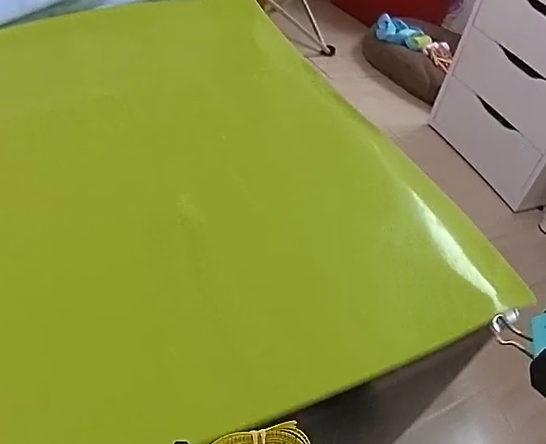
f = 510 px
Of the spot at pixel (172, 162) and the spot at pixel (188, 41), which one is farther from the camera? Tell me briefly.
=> I'd go with the spot at pixel (188, 41).
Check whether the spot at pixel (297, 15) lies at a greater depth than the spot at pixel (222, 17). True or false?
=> true
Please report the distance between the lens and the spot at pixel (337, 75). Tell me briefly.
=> Roughly 142.0 cm from the viewpoint.
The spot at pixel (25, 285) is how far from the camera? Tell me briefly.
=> 29.4 cm from the camera.
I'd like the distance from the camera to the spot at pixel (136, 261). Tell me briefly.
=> The camera is 32.1 cm from the spot at pixel (136, 261).
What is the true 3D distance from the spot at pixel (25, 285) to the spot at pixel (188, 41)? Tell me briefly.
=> I get 37.6 cm.
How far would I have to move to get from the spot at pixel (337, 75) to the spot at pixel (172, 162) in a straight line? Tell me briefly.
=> About 111.9 cm apart.
